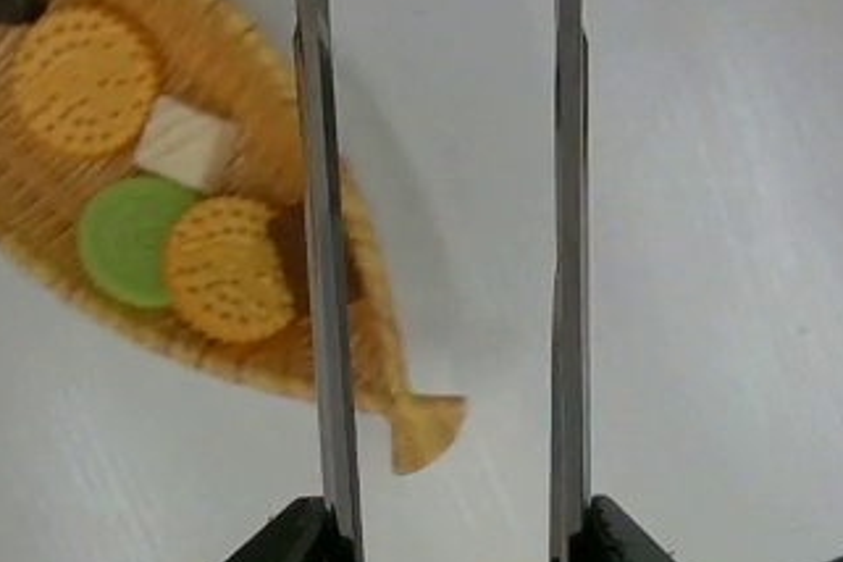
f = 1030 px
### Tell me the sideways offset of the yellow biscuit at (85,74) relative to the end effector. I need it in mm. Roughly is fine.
120 millimetres left

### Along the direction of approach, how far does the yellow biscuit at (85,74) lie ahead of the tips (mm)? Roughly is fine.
208 millimetres

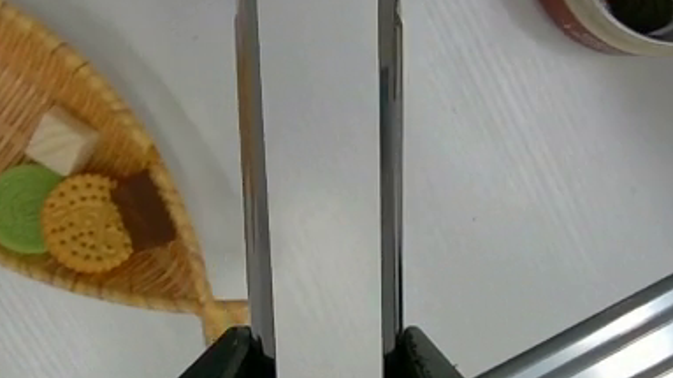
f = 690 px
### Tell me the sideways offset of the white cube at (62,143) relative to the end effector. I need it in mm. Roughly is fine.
126 millimetres left

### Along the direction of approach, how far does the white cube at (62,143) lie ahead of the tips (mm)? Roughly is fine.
169 millimetres

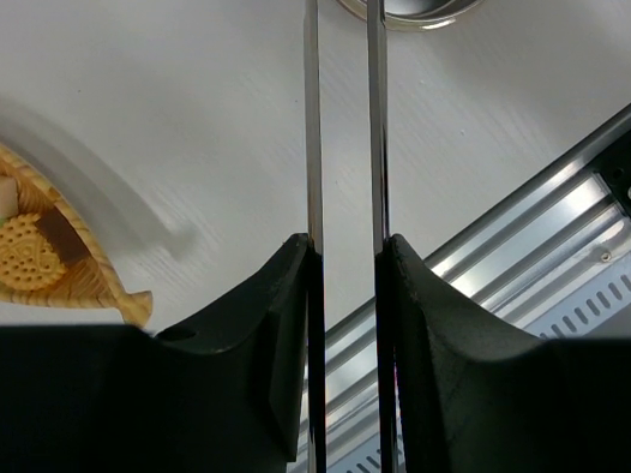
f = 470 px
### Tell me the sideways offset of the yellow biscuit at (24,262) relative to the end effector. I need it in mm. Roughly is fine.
203 millimetres left

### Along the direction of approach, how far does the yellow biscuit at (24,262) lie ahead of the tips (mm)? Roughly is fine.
68 millimetres

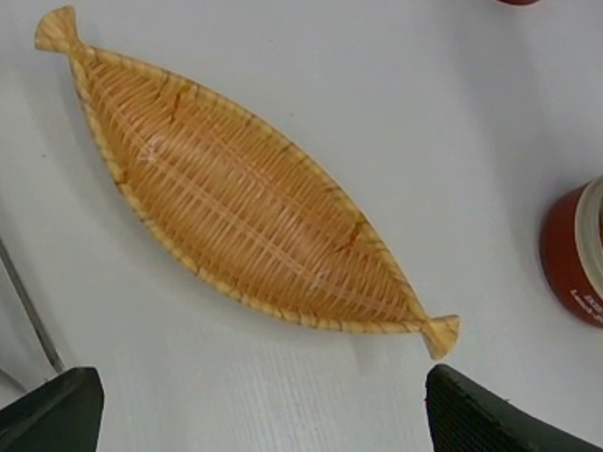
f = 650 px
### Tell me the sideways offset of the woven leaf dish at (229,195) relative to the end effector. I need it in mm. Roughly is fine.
18 millimetres left

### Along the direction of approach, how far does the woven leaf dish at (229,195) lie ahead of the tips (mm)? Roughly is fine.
226 millimetres

